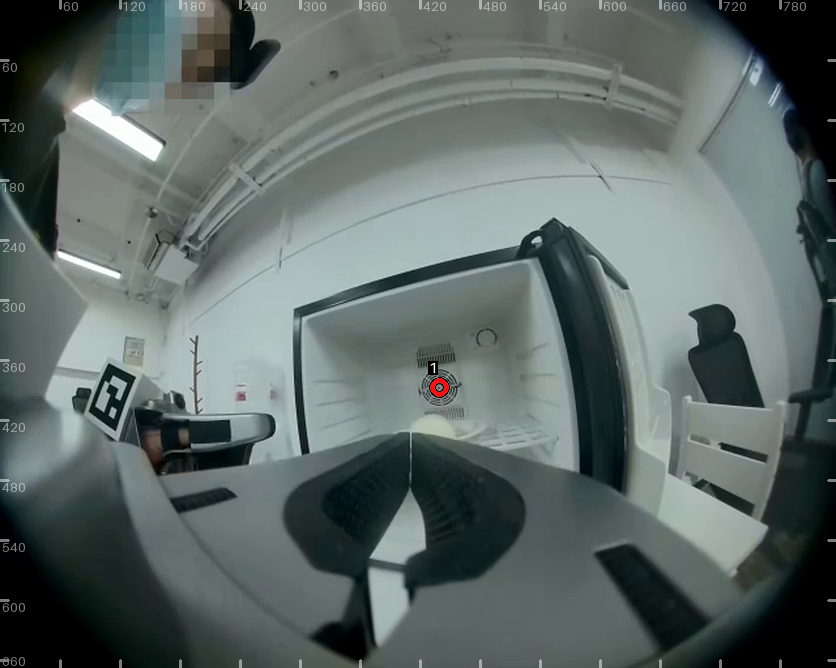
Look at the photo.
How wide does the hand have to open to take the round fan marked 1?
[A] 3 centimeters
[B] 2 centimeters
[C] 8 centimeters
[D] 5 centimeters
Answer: C
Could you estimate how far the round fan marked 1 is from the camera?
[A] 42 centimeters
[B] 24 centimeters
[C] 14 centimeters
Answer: A
